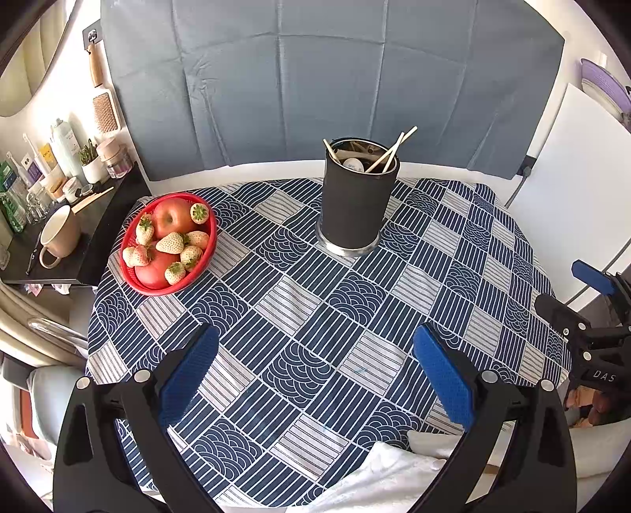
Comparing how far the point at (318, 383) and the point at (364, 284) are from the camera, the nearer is the point at (318, 383).
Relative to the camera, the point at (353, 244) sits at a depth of 15 inches.
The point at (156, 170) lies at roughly 20 inches from the camera.
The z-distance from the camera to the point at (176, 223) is 12 inches.
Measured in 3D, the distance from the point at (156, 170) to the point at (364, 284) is 23 inches.
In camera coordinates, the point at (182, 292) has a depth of 14 inches.
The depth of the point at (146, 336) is 12 inches.
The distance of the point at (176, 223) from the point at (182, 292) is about 4 inches.
